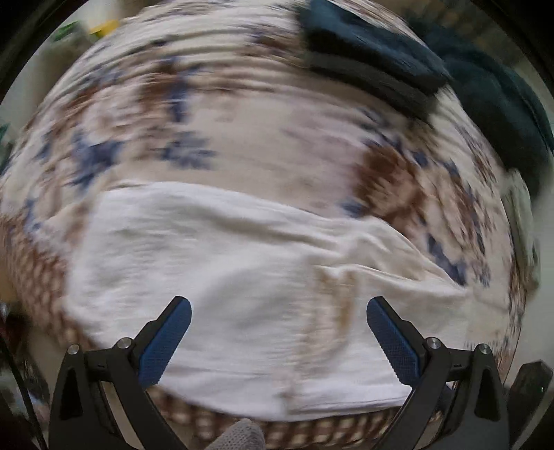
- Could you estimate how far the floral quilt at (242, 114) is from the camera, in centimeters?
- 25.9 cm from the camera.
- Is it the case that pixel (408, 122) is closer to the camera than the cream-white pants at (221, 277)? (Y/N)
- N
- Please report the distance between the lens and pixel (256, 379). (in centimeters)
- Depth: 18.6 cm.
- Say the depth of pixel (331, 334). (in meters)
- It's 0.218 m away.
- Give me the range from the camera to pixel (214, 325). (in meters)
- Approximately 0.191 m.
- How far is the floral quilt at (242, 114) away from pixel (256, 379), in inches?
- Approximately 13.0 in.
